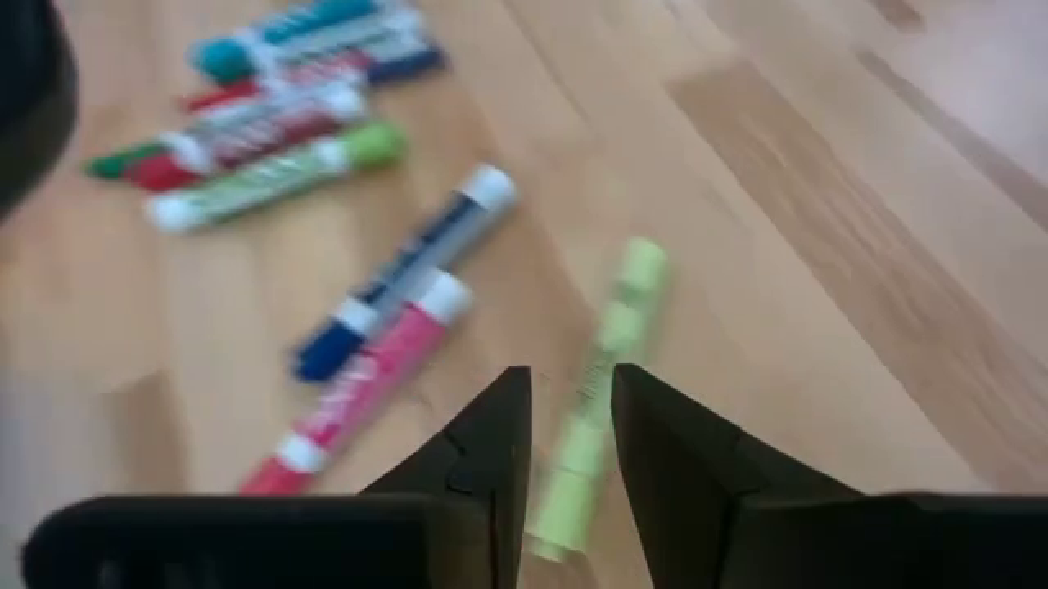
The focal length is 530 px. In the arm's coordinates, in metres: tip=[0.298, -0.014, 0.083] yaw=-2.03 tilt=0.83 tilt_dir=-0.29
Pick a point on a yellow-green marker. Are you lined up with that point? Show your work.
Yellow-green marker: pixel (559, 529)
Spot straight below the gripper: (601, 460)
Offset right in the image ≈ -0.015 m
Offset up in the image ≈ -0.021 m
Image right, in the arm's axes = (cos(yaw), sin(yaw)) = (cos(-2.03), sin(-2.03)) = (-0.443, -0.896)
Image up, in the arm's axes = (-sin(yaw), cos(yaw)) = (0.896, -0.443)
Move = offset right × image right + offset up × image up = -0.015 × (-0.443, -0.896) + (-0.021) × (0.896, -0.443) = (-0.012, 0.023) m
New position = tip + move = (0.298, -0.014) + (-0.012, 0.023) = (0.286, 0.009) m
Distance to move = √((-0.012)² + 0.023²) = 0.026 m
Lined up (within 0.02 m)? 0.026 ≥ 0.02, so no
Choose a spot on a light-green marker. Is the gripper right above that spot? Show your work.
Light-green marker: pixel (365, 148)
Spot straight below the gripper: (601, 460)
Offset right in the image ≈ -0.104 m
Offset up in the image ≈ 0.148 m
Image right, in the arm's axes = (cos(yaw), sin(yaw)) = (cos(-2.03), sin(-2.03)) = (-0.443, -0.896)
Image up, in the arm's axes = (-sin(yaw), cos(yaw)) = (0.896, -0.443)
Move = offset right × image right + offset up × image up = -0.104 × (-0.443, -0.896) + 0.148 × (0.896, -0.443) = (0.179, 0.028) m
New position = tip + move = (0.298, -0.014) + (0.179, 0.028) = (0.477, 0.014) m
Distance to move = √(0.179² + 0.028²) = 0.181 m
Lined up (within 0.02 m)? 0.181 ≥ 0.02, so no
